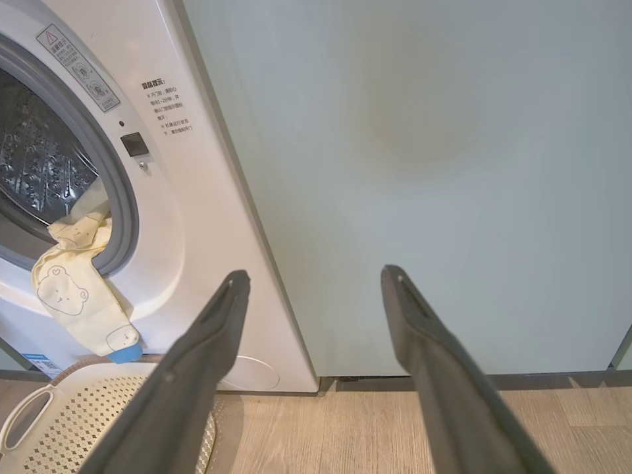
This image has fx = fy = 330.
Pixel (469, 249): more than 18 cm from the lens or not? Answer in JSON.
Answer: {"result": true}
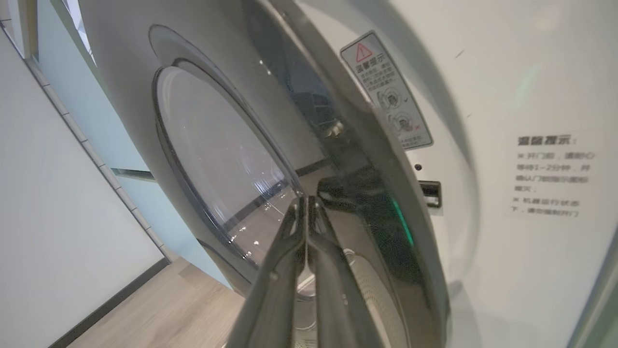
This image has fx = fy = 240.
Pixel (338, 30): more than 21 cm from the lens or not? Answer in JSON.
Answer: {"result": false}
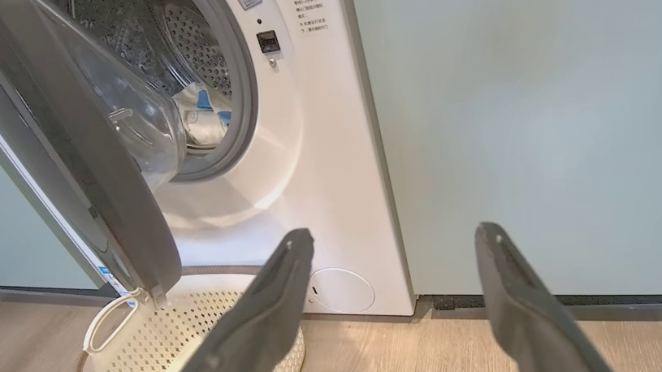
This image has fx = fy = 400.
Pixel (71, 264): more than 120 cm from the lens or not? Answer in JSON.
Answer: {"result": false}
